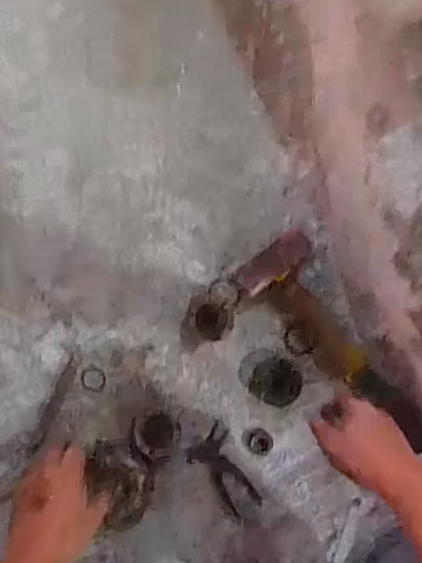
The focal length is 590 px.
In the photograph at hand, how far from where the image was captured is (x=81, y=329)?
825 mm

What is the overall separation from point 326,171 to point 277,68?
0.548 ft

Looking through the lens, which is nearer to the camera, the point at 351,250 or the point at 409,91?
the point at 409,91

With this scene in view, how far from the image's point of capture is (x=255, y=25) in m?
0.856

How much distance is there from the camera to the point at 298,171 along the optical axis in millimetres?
861

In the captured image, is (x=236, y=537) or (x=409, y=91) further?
(x=236, y=537)

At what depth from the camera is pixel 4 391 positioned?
804 mm

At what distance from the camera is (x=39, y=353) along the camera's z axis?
0.814 metres

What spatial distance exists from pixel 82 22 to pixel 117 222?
0.927 ft

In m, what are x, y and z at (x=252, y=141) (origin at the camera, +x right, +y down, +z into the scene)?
(0.061, -0.203, 0.858)

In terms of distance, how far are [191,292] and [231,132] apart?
0.237m

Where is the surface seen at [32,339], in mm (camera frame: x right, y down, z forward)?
(-245, 79, 814)

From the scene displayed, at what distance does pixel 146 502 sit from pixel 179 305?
0.270 metres

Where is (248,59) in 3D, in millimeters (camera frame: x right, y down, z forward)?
(55, -327, 865)

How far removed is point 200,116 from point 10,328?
399mm

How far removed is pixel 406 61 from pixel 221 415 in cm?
52.8

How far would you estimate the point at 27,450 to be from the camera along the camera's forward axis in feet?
2.623

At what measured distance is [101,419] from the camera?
815mm

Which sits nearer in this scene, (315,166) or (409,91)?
(409,91)

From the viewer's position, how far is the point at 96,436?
0.809 meters

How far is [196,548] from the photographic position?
83.2cm
